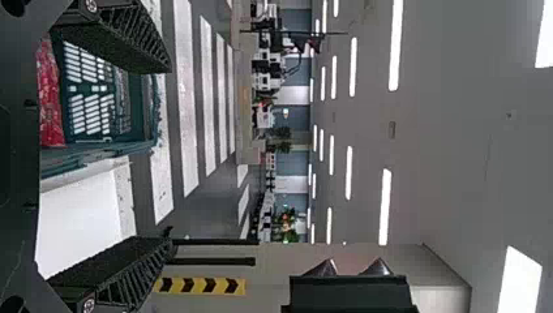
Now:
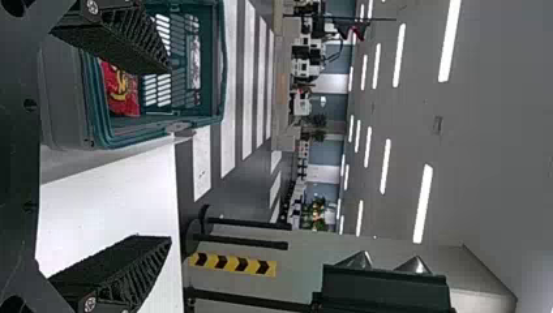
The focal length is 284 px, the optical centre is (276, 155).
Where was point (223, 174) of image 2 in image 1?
[186, 192]
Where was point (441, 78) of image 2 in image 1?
[391, 87]
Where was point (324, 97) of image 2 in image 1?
[286, 109]
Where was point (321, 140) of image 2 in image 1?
[287, 151]
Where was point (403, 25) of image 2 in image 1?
[355, 38]
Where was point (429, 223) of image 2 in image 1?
[392, 225]
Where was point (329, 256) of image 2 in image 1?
[297, 267]
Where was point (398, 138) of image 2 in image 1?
[359, 145]
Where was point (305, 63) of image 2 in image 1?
[266, 76]
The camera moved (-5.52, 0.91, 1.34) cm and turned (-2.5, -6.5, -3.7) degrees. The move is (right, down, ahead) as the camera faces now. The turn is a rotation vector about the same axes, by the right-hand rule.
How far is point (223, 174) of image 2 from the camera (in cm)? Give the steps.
Match in image 1: (186, 192)
Lens distortion: small
Without the rotation = (186, 192) rotated by (2.5, 6.5, 3.7) degrees = (219, 174)
Shift in x = 219 - 223 = -4 px, too small to triangulate
Depth ≈ 338.1 cm
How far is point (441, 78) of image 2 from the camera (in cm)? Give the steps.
Match in image 1: (391, 87)
Lens distortion: small
Without the rotation = (391, 87) rotated by (2.5, 6.5, 3.7) degrees = (437, 79)
Shift in x = 437 - 441 = -4 px, too small to triangulate
Depth ≈ 371.6 cm
